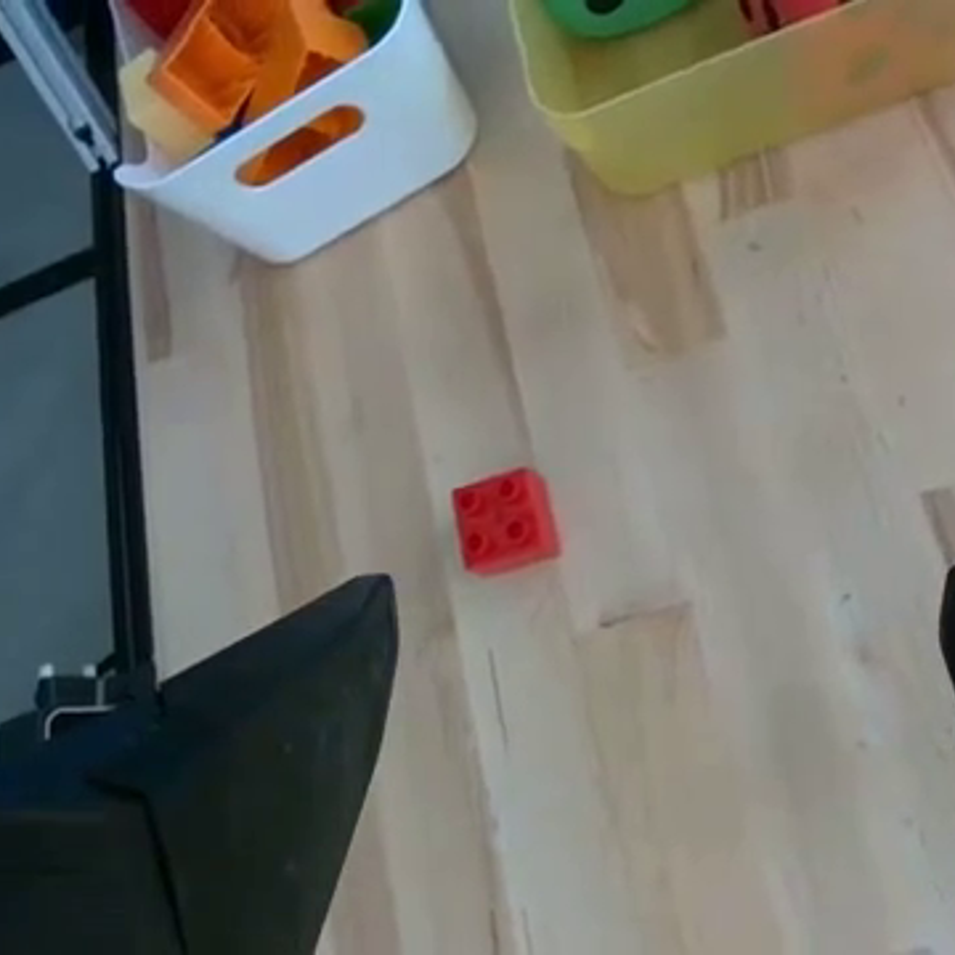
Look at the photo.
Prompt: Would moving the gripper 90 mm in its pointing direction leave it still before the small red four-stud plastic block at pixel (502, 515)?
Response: yes

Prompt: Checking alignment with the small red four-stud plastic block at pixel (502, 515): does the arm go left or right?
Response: left

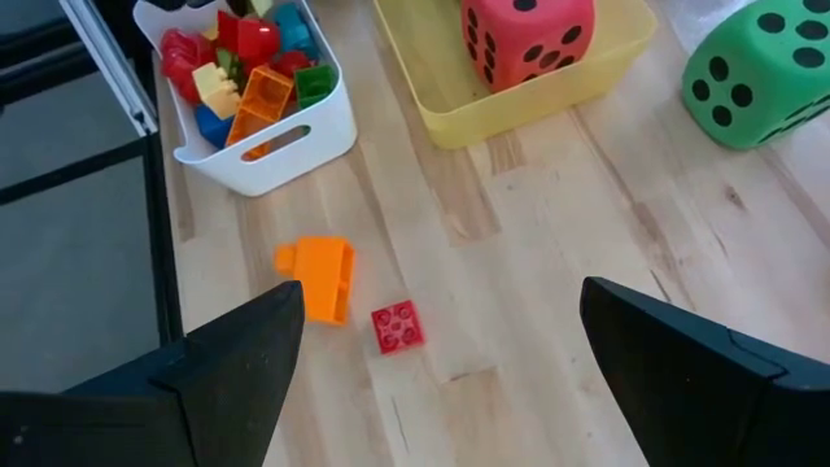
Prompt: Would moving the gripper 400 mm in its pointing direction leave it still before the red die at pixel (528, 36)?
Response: no

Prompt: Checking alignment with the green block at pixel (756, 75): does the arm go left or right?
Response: right

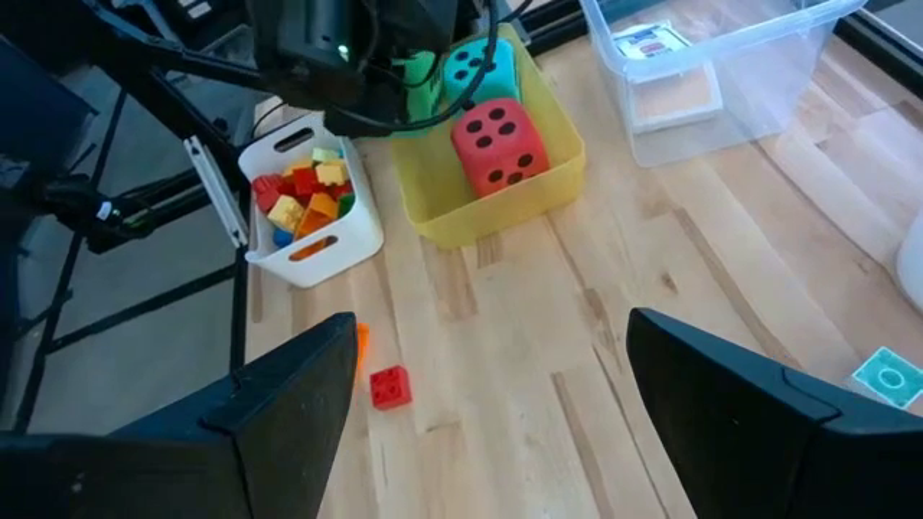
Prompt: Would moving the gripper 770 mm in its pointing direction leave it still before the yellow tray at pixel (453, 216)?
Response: no

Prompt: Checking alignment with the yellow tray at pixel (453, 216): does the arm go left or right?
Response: left

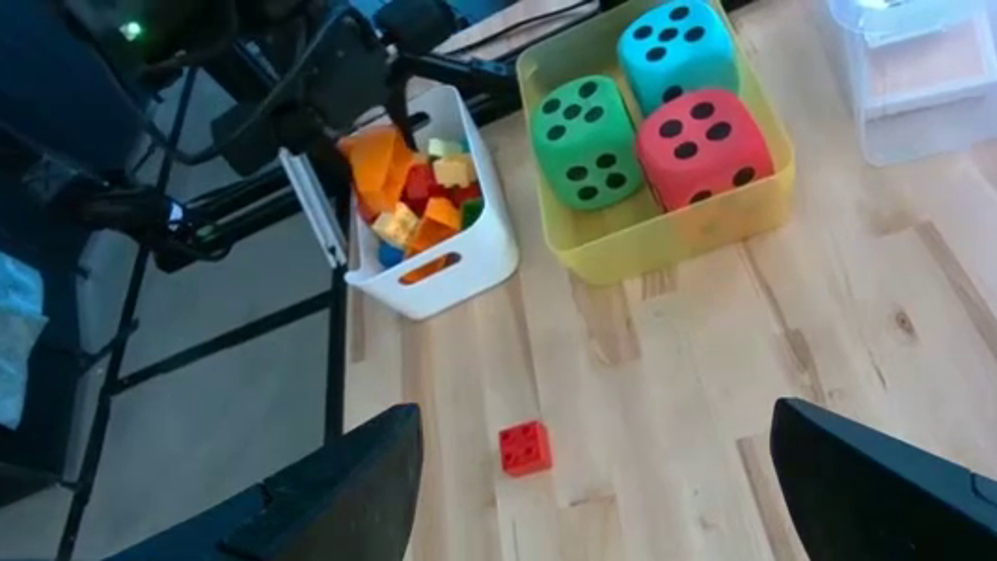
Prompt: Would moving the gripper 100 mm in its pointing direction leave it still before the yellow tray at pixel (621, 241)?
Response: yes

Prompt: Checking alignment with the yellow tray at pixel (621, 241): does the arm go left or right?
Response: right

